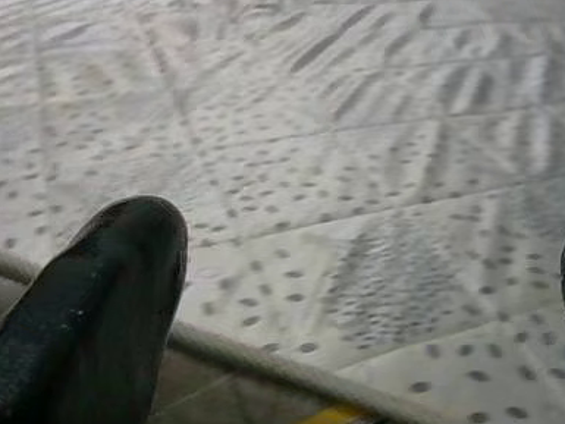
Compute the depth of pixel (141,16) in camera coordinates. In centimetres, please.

~62.7 centimetres

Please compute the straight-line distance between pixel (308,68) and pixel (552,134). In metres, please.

~0.216 metres

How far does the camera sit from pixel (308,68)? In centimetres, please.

~53.2 centimetres

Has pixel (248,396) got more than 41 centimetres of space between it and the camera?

no

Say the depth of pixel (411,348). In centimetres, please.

~27.2 centimetres

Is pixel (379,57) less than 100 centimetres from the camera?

yes

